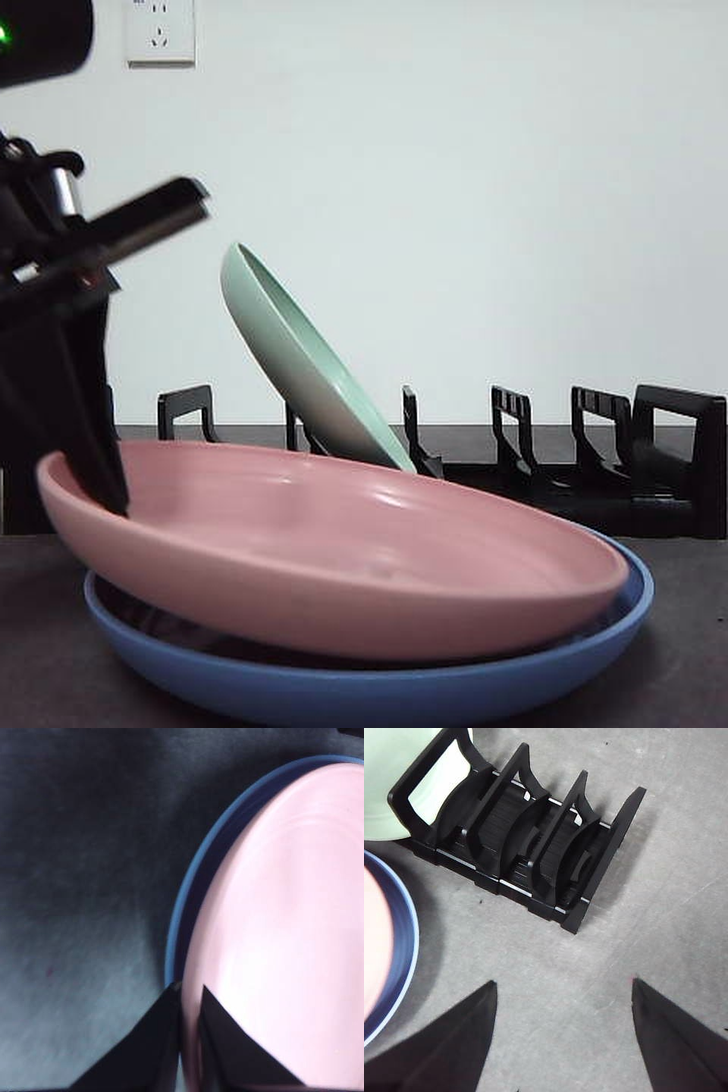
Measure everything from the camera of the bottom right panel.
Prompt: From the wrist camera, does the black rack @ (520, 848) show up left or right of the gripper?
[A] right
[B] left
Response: B

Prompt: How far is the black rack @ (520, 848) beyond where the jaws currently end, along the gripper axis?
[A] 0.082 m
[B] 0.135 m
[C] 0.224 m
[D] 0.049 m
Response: C

